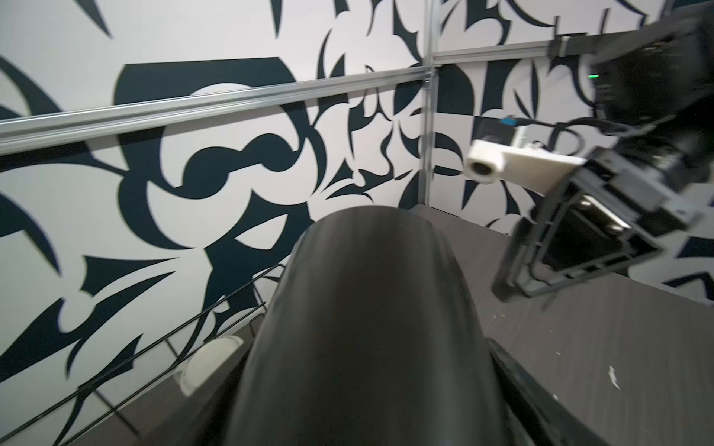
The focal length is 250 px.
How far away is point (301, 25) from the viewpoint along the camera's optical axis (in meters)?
0.491

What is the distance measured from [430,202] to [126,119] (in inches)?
35.03

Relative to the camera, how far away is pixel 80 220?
1.158 feet

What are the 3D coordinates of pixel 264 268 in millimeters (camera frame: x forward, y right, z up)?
(589, -234, -119)

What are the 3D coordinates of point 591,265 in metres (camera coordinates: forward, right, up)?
(0.166, 0.152, -0.032)

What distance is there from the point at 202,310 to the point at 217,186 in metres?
0.243

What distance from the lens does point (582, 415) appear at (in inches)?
14.29

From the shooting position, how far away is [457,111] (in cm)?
80.0

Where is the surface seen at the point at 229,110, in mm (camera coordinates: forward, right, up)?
(423, -229, 166)

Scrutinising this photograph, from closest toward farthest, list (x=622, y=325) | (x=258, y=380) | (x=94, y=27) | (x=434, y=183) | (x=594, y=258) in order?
(x=258, y=380)
(x=594, y=258)
(x=94, y=27)
(x=622, y=325)
(x=434, y=183)

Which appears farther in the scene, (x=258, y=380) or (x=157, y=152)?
(x=157, y=152)

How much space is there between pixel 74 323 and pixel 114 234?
5.36 inches

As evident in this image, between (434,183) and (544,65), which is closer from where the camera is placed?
(544,65)

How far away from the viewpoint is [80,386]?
1.304ft

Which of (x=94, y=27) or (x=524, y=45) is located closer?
(x=94, y=27)

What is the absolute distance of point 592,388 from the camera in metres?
0.391

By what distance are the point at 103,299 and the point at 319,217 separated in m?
0.424

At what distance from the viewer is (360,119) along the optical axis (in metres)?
0.687

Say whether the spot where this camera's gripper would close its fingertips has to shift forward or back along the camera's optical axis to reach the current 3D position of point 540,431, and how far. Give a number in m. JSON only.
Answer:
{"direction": "back", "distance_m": 0.035}

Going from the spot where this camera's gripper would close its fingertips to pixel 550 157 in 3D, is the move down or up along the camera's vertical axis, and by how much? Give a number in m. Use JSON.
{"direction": "up", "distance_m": 0.093}

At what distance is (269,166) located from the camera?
535mm

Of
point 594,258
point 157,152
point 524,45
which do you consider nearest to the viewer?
point 594,258

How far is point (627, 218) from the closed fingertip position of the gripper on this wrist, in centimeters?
18.6

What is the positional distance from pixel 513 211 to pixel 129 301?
3.100ft

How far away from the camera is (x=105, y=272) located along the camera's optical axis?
0.386 meters

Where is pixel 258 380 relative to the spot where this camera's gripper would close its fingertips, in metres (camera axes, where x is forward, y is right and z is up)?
(-0.030, -0.028, 0.009)

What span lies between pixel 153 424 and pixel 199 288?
0.199m
